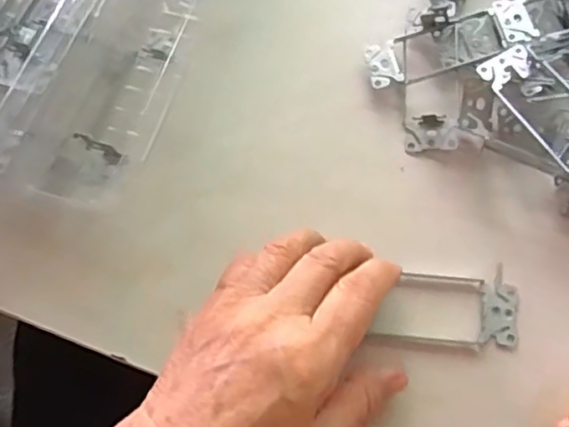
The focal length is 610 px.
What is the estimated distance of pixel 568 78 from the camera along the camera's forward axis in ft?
1.158

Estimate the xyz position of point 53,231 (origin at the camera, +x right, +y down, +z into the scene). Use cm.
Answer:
(-13.9, 1.0, 38.8)

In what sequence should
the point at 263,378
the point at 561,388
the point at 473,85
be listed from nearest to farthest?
the point at 263,378, the point at 561,388, the point at 473,85

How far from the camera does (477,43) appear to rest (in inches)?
14.78

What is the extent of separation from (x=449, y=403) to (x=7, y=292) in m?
0.263

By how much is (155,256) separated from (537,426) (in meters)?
0.231

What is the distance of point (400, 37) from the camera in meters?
0.388

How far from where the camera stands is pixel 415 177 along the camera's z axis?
370mm

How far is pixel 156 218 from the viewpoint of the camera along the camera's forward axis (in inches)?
14.73

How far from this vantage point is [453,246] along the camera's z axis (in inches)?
13.96

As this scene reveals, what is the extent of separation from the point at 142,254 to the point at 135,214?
2.4 centimetres

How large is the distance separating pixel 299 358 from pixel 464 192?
0.159 m

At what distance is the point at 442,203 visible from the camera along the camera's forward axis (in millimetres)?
363

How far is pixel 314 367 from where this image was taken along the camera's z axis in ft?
0.881

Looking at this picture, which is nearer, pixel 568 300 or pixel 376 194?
pixel 568 300

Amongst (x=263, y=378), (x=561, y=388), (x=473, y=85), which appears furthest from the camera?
(x=473, y=85)

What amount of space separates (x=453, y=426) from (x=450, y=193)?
0.425 ft

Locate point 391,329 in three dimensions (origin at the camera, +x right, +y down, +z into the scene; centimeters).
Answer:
(6.0, 6.4, 34.2)

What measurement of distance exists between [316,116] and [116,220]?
0.451 feet

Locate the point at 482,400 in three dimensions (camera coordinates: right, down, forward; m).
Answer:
(0.107, 0.100, 0.330)

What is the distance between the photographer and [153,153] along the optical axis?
375 mm

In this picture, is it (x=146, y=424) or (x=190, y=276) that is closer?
(x=146, y=424)

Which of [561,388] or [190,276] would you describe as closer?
[561,388]
